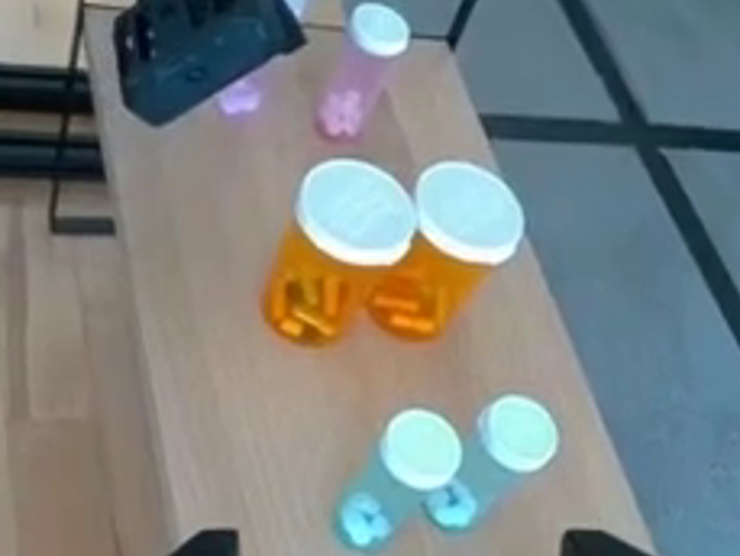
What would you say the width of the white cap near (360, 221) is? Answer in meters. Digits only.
0.045

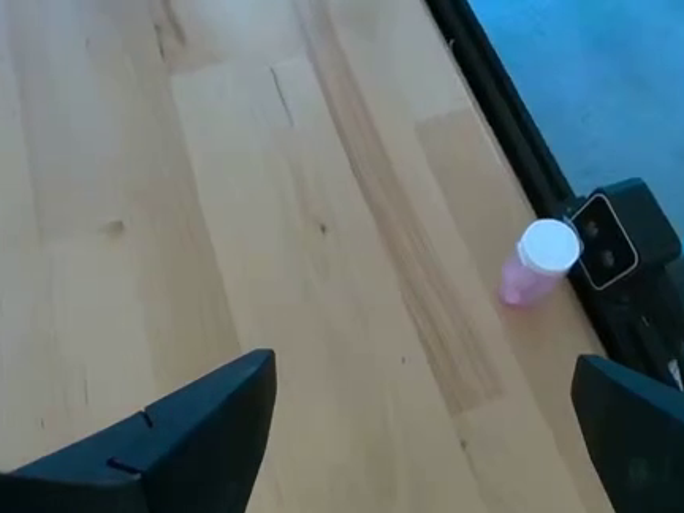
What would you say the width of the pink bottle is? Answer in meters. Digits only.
0.024

